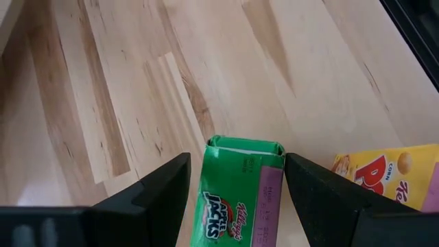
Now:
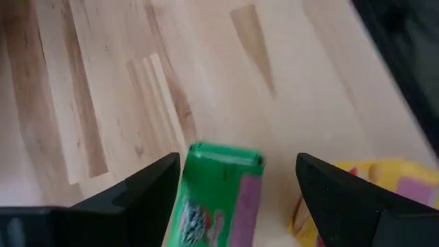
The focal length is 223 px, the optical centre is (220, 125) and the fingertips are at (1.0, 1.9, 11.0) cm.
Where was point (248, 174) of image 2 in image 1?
[268, 165]
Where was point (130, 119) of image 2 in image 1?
[149, 117]
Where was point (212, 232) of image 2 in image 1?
[235, 225]
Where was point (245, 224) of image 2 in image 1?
[268, 216]
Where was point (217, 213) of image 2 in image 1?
[239, 205]
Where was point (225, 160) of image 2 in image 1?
[244, 152]
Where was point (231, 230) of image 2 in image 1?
[254, 222]
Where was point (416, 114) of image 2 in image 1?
out of view
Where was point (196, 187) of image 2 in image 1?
[217, 181]
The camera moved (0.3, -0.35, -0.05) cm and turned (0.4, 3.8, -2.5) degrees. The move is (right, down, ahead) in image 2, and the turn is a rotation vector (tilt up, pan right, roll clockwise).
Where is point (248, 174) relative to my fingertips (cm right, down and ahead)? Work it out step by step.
Same point in image 1: (268, 165)
Lens distortion: small
Without the rotation = (268, 165) rotated by (-0.4, -3.8, 2.5) degrees = (251, 168)
Shift in y = 168 - 174 = -6 px, too small to triangulate
Depth ≈ 10.1 cm
Right of the camera = (x - centre x) × depth / focal length = (248 - 220) × 10.1 / 223 = 1.3 cm
Down from the camera = (y - centre y) × depth / focal length = (174 - 125) × 10.1 / 223 = 2.2 cm
From the fingertips = (right, down, depth) - fingertips = (1.3, 2.2, 10.1) - (1.0, 1.9, 11.0) = (0.3, 0.3, -0.9) cm
Would closing now pinch that exact spot? yes
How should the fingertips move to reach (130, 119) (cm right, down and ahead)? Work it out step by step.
Same point in image 1: (149, 117)
Lens distortion: small
Without the rotation = (149, 117) rotated by (-0.4, -3.8, 2.5) degrees = (133, 115)
Shift in y = 115 - 119 = -4 px, too small to triangulate
Depth ≈ 25.1 cm
Right of the camera = (x - centre x) × depth / focal length = (130 - 220) × 25.1 / 223 = -10.1 cm
Down from the camera = (y - centre y) × depth / focal length = (119 - 125) × 25.1 / 223 = -0.7 cm
From the fingertips = (right, down, depth) - fingertips = (-10.1, -0.7, 25.1) - (1.0, 1.9, 11.0) = (-11.1, -2.6, 14.1) cm
Would closing now pinch that exact spot? no
